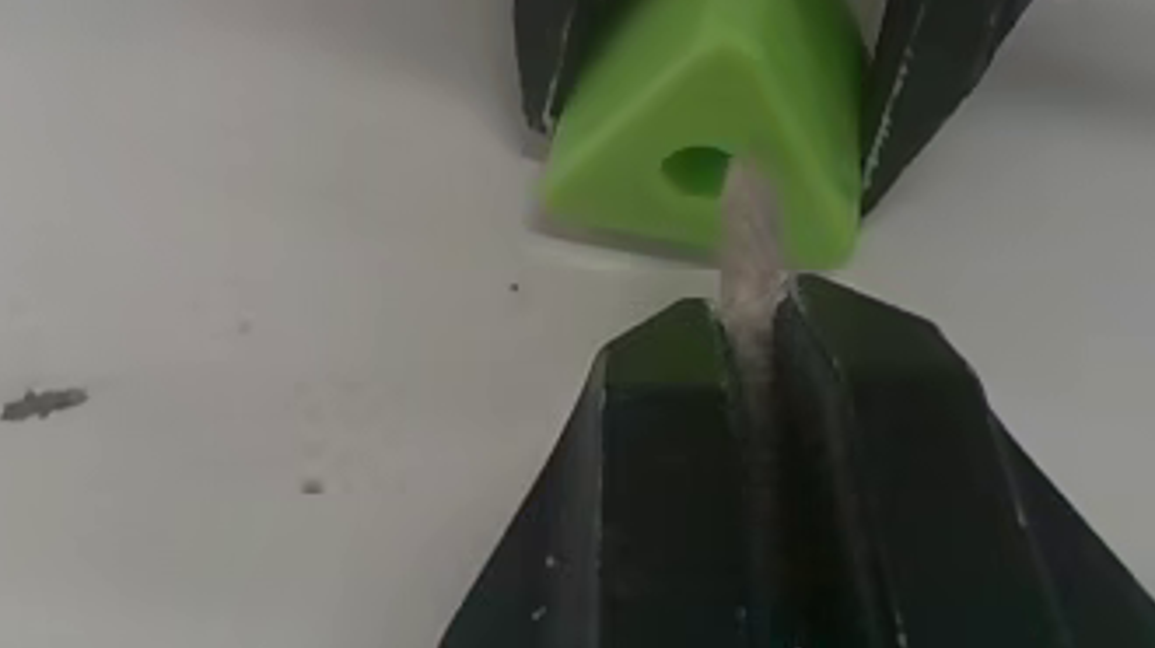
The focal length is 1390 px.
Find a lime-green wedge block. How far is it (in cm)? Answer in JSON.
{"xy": [719, 75], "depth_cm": 12.5}
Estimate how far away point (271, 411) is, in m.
0.125
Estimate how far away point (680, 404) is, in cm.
7.7
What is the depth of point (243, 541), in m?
0.117
